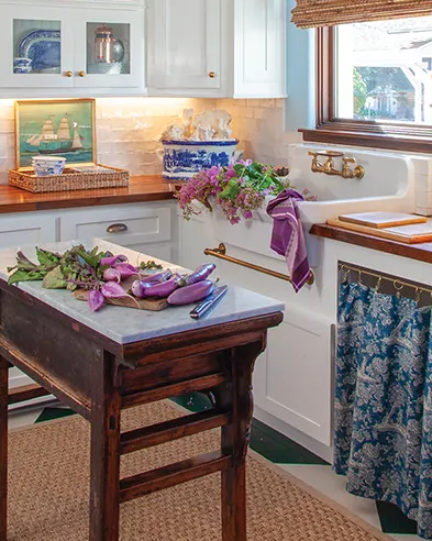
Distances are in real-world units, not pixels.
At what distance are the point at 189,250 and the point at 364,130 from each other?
1016 mm

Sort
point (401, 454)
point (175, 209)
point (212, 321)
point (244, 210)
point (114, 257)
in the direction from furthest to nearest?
1. point (175, 209)
2. point (244, 210)
3. point (401, 454)
4. point (114, 257)
5. point (212, 321)

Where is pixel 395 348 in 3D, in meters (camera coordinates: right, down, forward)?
(0.61, 0.26, 3.05)

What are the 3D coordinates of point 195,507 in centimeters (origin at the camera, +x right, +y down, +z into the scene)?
(-7, 85, 330)

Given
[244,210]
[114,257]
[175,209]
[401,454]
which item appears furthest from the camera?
[175,209]

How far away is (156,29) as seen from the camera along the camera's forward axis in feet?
14.7

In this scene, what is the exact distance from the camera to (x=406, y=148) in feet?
12.5

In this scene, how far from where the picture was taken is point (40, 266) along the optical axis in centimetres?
260

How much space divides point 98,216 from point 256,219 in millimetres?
897

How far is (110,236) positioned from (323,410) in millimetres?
1403

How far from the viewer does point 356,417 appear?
125 inches

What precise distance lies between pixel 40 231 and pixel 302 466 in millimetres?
1551

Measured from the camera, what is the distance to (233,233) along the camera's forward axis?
12.6 ft

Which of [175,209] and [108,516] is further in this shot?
[175,209]

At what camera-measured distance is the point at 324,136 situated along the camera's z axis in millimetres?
4304

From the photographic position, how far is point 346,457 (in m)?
3.36

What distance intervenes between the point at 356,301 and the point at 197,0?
1996 mm

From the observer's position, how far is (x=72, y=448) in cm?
375

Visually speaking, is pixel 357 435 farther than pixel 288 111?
No

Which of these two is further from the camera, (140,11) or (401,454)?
(140,11)

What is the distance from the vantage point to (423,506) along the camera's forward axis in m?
2.91

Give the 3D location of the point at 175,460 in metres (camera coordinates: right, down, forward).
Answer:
(-0.17, 0.77, 3.71)

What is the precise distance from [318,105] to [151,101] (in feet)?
3.26
